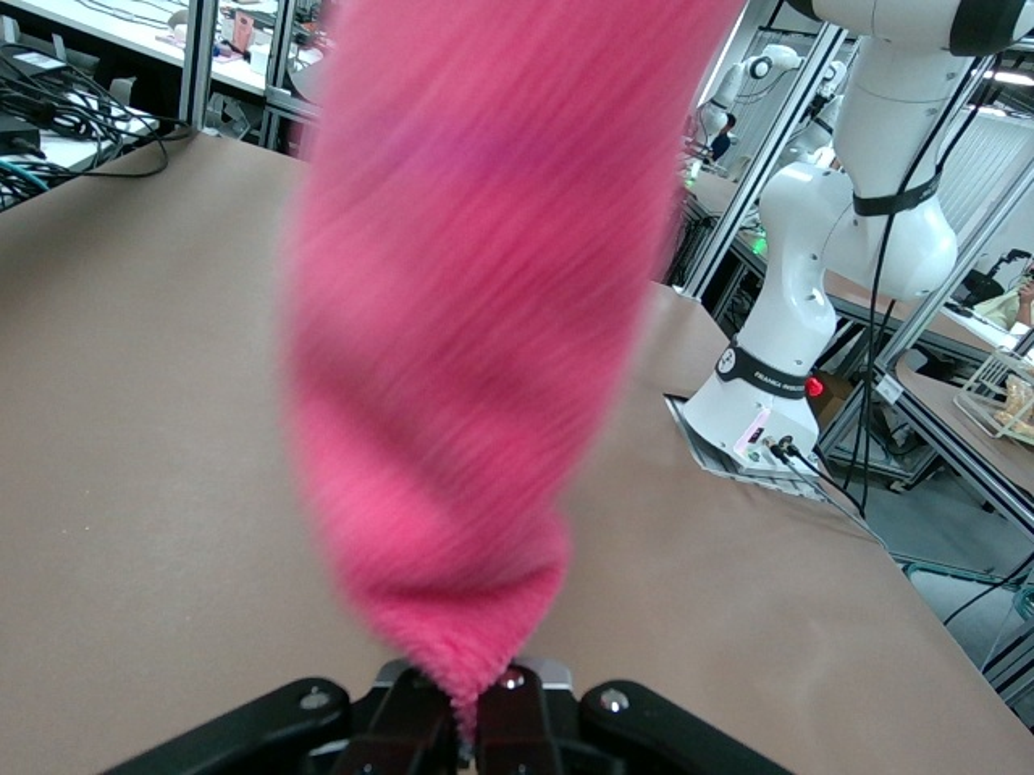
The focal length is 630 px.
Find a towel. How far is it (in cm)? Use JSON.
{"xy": [482, 230], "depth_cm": 10.5}
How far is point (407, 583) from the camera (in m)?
0.125
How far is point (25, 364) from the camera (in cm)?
58.2
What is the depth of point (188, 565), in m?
0.470
